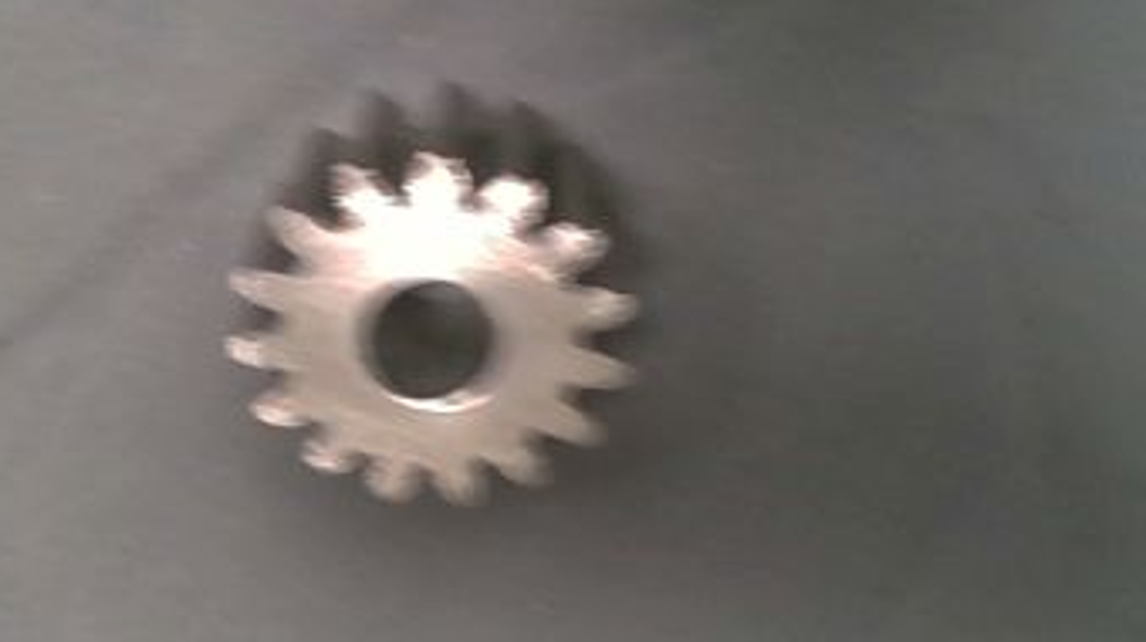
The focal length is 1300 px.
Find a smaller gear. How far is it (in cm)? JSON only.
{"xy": [427, 342], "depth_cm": 14.5}
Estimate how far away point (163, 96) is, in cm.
15.0
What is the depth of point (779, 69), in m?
0.15
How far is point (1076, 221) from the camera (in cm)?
15.4
